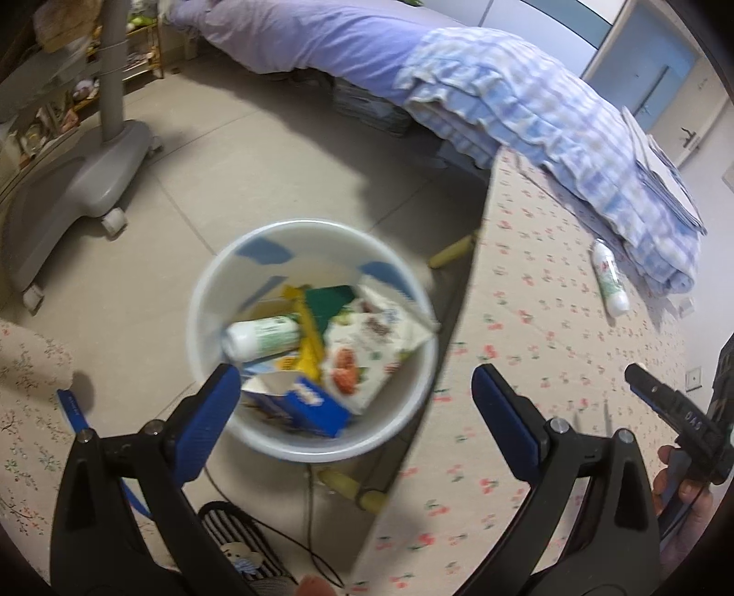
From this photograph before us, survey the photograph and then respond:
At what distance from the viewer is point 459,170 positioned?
32.62 inches

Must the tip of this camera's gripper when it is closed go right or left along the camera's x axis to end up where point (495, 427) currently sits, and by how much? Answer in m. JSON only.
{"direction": "right", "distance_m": 0.050}

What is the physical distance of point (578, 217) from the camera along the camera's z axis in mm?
347

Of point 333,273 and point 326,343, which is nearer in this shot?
point 326,343

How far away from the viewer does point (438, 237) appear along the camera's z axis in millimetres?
673

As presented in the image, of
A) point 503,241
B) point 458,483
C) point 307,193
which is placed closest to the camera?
point 458,483

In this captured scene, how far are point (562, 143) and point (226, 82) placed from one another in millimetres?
1175

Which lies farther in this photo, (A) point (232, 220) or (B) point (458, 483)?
(A) point (232, 220)

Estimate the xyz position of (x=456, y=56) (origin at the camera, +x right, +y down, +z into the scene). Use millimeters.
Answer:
(173, -400, 339)

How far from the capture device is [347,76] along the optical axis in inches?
21.42

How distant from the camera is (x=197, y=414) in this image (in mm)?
71

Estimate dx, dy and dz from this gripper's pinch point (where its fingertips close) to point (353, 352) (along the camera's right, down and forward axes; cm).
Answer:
(-0.1, 1.6, 9.2)

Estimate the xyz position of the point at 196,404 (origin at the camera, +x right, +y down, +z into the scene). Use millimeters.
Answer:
(-52, 37, 75)

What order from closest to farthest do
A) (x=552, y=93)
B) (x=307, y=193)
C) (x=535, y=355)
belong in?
(x=535, y=355) < (x=552, y=93) < (x=307, y=193)

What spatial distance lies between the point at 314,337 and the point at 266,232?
3.86 inches

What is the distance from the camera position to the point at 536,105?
0.316 meters

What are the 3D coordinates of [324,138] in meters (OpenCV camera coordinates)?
(-0.092, -0.445, 0.748)

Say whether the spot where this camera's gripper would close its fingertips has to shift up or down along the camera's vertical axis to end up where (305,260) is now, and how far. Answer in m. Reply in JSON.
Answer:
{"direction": "up", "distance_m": 0.062}

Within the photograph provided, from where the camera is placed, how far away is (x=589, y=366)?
0.752ft

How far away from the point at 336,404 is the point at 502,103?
0.478 metres

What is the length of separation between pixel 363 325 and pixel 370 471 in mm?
338

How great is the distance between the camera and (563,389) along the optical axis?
20.9 centimetres

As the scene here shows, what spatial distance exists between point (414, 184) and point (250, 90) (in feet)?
2.397

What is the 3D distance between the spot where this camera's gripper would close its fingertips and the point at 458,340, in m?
0.110

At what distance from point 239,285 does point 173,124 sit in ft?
2.808

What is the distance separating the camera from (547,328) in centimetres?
23.4

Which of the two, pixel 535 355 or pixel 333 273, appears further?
pixel 333 273
